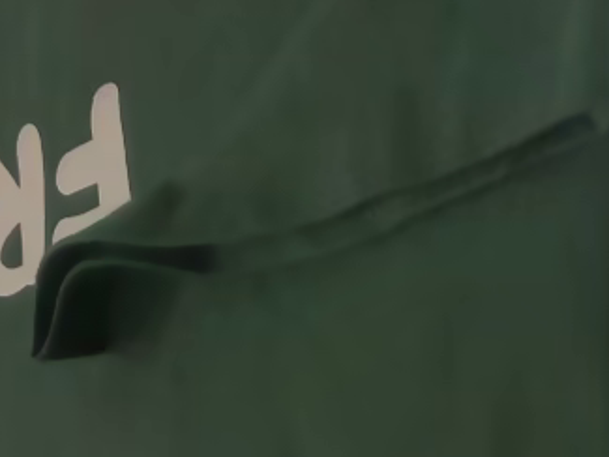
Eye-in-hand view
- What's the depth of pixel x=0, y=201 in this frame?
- That's 35.4 centimeters.
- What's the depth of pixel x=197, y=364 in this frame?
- That's 28.6 centimeters.
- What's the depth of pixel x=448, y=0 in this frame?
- That's 23.9 centimeters.
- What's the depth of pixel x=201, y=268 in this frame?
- That's 28.1 centimeters.
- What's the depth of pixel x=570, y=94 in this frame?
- That's 21.0 centimeters.
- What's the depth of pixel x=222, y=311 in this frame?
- That's 28.3 centimeters.
